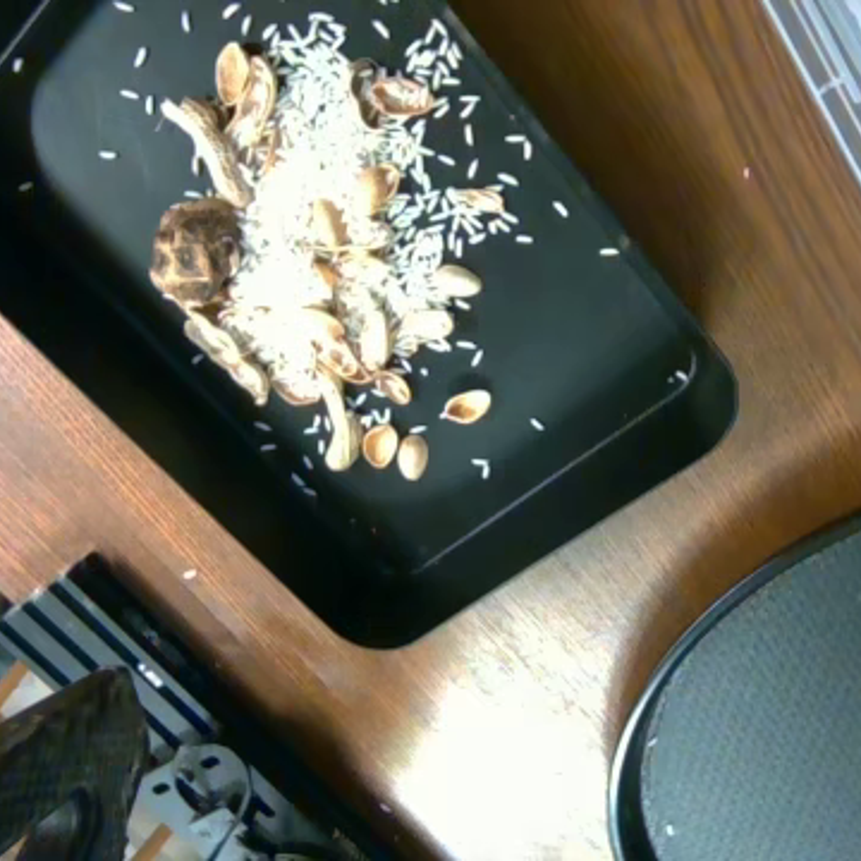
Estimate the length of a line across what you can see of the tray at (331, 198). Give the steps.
Actual size: about 18.9 cm
Edge pixels: (117, 422), (477, 48)
Size in pixels = sqrt((477 - 117)^2 + (422 - 48)^2) = 519 px
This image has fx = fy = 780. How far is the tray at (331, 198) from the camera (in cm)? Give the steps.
Depth = focal length * actual size / size in pixels = 780 * 18.9 / 519 = 28.4 cm
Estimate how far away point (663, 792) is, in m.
0.375
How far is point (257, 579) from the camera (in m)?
0.357
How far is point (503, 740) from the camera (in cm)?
38.2
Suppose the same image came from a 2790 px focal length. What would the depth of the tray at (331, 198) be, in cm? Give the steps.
Depth = focal length * actual size / size in pixels = 2790 * 18.9 / 519 = 101.6 cm
